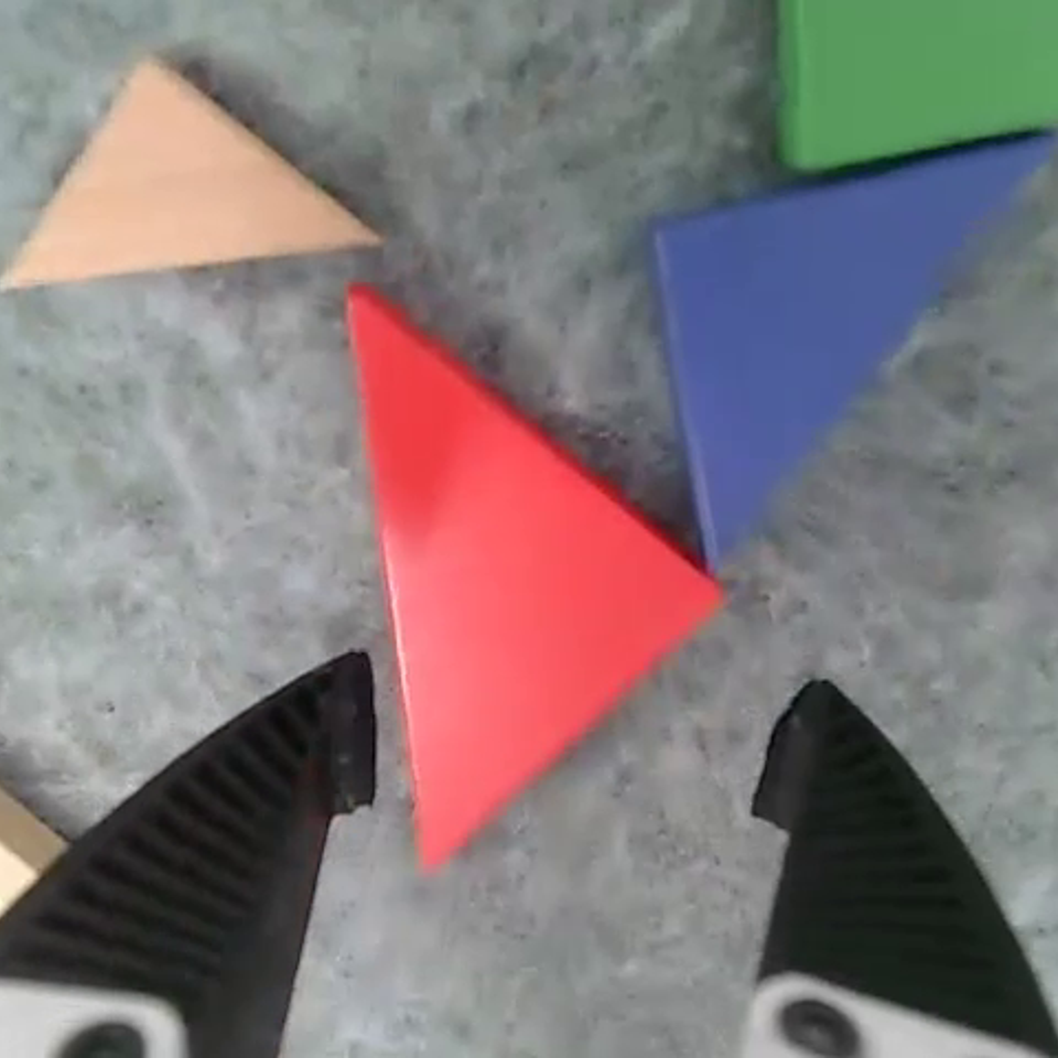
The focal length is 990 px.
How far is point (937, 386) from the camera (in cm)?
13.7
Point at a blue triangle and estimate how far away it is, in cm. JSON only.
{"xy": [805, 331], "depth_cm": 12.5}
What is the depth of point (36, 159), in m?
0.130
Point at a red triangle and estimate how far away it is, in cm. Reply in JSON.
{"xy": [499, 554], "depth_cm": 13.7}
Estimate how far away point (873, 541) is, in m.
0.146
